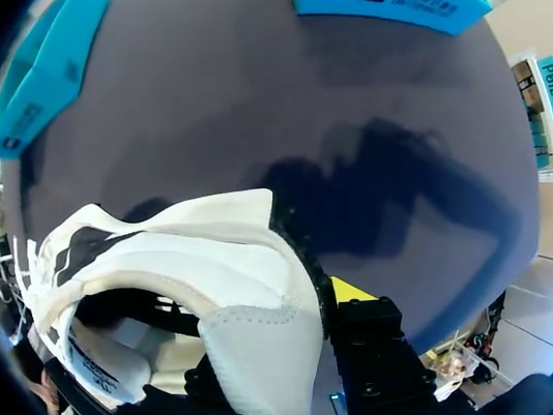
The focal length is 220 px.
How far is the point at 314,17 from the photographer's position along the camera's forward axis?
23.6cm

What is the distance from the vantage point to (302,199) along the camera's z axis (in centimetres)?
25.9

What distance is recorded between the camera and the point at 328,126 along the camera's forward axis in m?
0.253

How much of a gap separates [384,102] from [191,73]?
0.273m

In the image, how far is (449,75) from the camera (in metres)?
0.247

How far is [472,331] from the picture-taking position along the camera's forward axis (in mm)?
1165

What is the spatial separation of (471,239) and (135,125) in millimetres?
576

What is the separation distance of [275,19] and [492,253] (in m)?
0.596

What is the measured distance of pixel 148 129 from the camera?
0.807ft

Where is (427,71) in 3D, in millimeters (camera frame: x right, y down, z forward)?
(243, -230, 247)

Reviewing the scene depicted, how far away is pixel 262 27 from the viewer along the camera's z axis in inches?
9.34

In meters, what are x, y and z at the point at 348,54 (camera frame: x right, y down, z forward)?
(0.095, -0.221, 0.244)

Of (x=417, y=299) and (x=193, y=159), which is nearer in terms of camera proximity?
(x=193, y=159)

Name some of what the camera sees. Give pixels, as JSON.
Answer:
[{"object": "sneaker", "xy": [225, 286]}]

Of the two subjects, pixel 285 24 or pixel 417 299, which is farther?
pixel 417 299

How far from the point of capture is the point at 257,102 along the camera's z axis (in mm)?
248

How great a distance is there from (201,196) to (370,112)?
0.243m

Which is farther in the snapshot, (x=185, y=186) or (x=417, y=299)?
(x=417, y=299)
